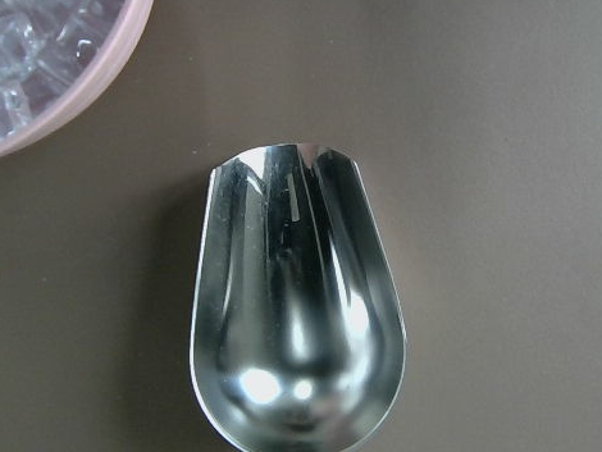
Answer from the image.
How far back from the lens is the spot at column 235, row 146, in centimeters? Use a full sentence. Along the camera's viewing axis, the spot at column 235, row 146 is 30.8 centimeters out.
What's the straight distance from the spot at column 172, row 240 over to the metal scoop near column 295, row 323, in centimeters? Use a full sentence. The real-world distance between the spot at column 172, row 240 and the metal scoop near column 295, row 323 is approximately 7.9 centimeters.
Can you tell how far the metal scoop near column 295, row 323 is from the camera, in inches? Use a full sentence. The range from the camera to the metal scoop near column 295, row 323 is 11.3 inches.
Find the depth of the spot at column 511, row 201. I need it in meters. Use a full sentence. The spot at column 511, row 201 lies at roughly 0.306 meters from the camera.
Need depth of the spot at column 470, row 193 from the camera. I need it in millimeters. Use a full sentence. From where the picture was taken, the spot at column 470, row 193 is about 307 millimeters away.
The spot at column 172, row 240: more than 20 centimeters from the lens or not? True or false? True.
